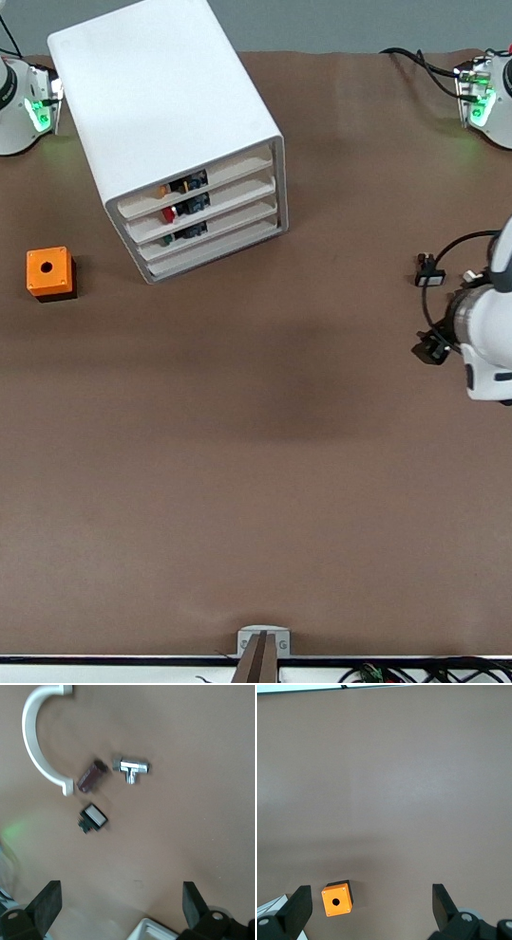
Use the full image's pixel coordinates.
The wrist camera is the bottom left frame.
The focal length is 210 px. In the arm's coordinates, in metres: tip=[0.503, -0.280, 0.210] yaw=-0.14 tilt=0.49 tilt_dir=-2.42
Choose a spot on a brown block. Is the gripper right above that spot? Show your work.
Brown block: pixel (92, 775)
Spot straight below the gripper: (170, 797)
Error right in the image ≈ -0.131 m
Error up in the image ≈ 0.035 m
Image right, in the arm's axes = (cos(yaw), sin(yaw)) = (cos(-0.14), sin(-0.14)) = (0.990, -0.140)
Image up, in the arm's axes = (-sin(yaw), cos(yaw)) = (0.140, 0.990)
Move = error right × image right + error up × image up = -0.131 × (0.990, -0.140) + 0.035 × (0.140, 0.990) = (-0.125, 0.053) m
Target = tip + move = (0.503, -0.280) + (-0.125, 0.053) = (0.378, -0.227) m
Distance to move = √((-0.125)² + 0.053²) = 0.136 m
Lined up (within 0.02 m)? 0.136 ≥ 0.02, so no
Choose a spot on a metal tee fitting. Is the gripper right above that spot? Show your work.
Metal tee fitting: pixel (131, 768)
Spot straight below the gripper: (170, 797)
Error right in the image ≈ -0.061 m
Error up in the image ≈ 0.051 m
Image right, in the arm's axes = (cos(yaw), sin(yaw)) = (cos(-0.14), sin(-0.14)) = (0.990, -0.140)
Image up, in the arm's axes = (-sin(yaw), cos(yaw)) = (0.140, 0.990)
Move = error right × image right + error up × image up = -0.061 × (0.990, -0.140) + 0.051 × (0.140, 0.990) = (-0.053, 0.059) m
Target = tip + move = (0.503, -0.280) + (-0.053, 0.059) = (0.450, -0.221) m
Distance to move = √((-0.053)² + 0.059²) = 0.079 m
Lined up (within 0.02 m)? 0.079 ≥ 0.02, so no
